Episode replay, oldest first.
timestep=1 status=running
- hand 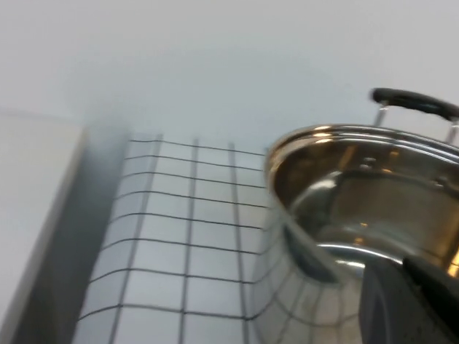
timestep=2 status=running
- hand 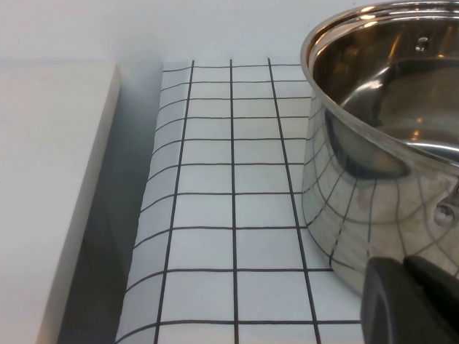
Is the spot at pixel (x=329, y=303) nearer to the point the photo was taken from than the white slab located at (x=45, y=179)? yes
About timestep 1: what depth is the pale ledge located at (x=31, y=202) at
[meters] 0.451 m
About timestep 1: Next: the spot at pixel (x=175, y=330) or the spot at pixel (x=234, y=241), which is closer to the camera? the spot at pixel (x=175, y=330)
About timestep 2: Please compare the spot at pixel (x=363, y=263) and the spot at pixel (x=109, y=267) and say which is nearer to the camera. the spot at pixel (x=363, y=263)
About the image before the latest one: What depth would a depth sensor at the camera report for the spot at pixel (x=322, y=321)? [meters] 0.264 m
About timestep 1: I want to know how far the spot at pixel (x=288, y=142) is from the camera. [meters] 0.357 m
